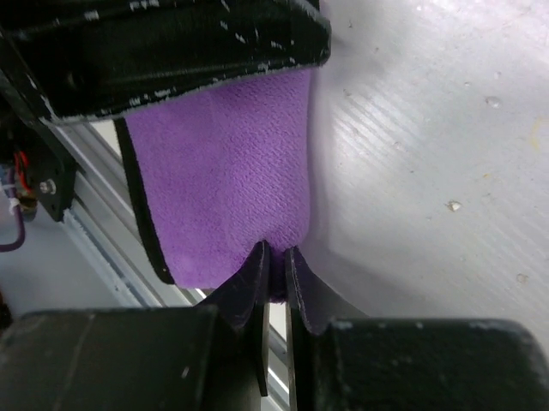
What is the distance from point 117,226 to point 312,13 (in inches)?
8.84

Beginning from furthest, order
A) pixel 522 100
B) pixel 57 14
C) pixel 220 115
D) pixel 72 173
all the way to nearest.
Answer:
pixel 72 173 > pixel 220 115 > pixel 522 100 > pixel 57 14

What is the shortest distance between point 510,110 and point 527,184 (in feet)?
0.079

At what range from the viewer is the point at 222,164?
0.154m

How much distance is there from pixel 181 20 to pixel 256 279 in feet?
0.244

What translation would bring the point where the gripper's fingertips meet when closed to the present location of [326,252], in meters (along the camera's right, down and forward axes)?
(0.022, 0.001, 0.006)

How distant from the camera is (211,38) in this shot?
0.093m

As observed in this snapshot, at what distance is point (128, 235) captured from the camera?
0.252 metres

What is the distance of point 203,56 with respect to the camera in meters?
0.096

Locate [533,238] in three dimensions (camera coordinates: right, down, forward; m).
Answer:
(0.082, 0.009, 0.108)

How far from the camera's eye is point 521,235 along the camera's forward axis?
0.110 m

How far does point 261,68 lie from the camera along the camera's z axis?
101mm

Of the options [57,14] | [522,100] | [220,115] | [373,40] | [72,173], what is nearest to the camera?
[57,14]

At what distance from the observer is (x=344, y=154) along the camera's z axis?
139 mm

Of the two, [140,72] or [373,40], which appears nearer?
[140,72]

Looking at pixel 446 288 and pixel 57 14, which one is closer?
pixel 57 14

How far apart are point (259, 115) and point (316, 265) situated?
0.073 meters

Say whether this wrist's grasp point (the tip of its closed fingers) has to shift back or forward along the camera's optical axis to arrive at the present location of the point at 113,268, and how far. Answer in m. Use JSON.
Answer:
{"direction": "forward", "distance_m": 0.131}

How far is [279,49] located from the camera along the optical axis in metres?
0.098

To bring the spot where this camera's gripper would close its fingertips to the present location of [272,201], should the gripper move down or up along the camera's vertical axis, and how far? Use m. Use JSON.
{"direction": "up", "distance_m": 0.022}

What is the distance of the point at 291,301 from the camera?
0.085 m

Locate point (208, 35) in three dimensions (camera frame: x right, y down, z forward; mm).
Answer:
(-20, -48, 92)

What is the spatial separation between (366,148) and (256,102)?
0.048 metres

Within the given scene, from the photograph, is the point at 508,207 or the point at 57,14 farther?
the point at 508,207

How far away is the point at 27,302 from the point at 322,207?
18.99 inches

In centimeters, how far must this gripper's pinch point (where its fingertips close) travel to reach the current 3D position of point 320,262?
2.3

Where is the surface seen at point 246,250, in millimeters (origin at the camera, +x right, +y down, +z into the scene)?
(-16, 18, 154)
